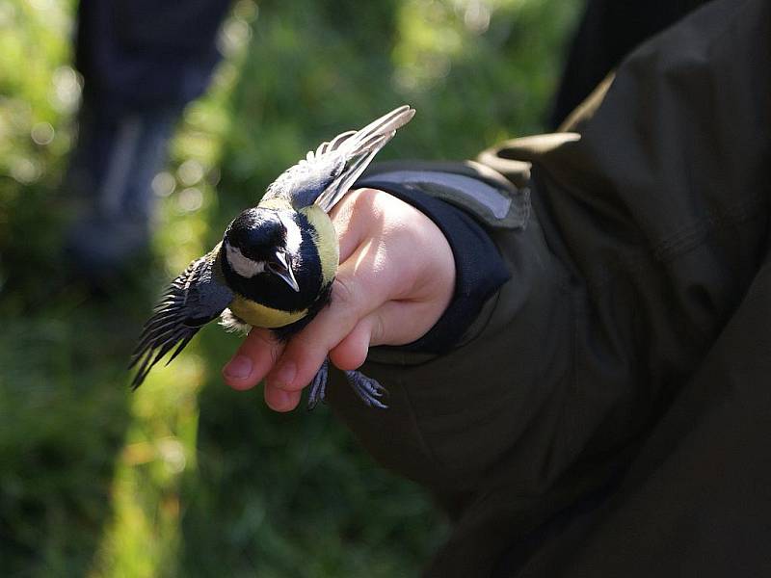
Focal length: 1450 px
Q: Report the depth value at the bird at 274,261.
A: ~50.4 centimetres
